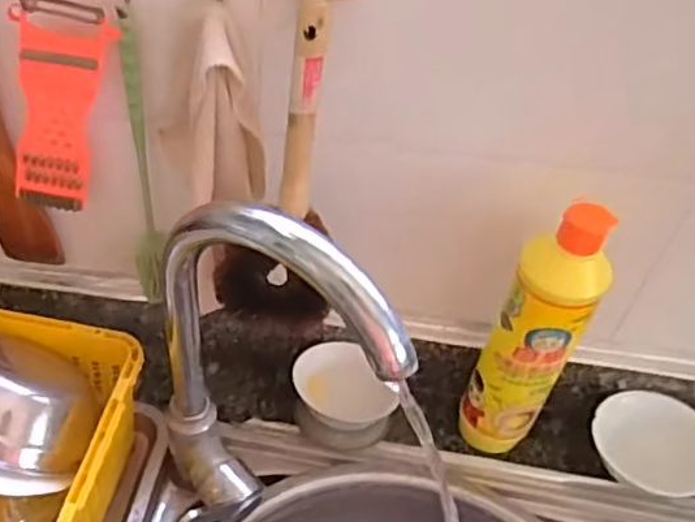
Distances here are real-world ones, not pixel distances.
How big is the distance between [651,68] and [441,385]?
0.305m

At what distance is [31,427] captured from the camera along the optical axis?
49.8 cm

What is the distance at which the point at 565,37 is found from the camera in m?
0.556

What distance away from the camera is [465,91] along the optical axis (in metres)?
0.590

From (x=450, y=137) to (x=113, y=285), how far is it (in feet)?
1.044

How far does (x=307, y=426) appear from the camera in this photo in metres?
0.653

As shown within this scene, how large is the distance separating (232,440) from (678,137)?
1.298 feet

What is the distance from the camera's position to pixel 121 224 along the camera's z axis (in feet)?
2.021

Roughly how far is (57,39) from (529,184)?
363 millimetres

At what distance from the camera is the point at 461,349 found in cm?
67.6

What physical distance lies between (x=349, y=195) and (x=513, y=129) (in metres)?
0.128

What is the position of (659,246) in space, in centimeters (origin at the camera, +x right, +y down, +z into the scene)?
(22.2, -0.5, 61.0)

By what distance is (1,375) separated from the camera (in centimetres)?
49.6

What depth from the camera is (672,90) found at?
1.807 ft

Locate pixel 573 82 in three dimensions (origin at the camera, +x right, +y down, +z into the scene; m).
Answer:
(0.147, -0.118, 0.569)

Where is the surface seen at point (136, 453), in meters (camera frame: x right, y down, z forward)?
(-0.189, 0.172, 0.621)

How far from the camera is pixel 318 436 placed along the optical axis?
25.48 inches
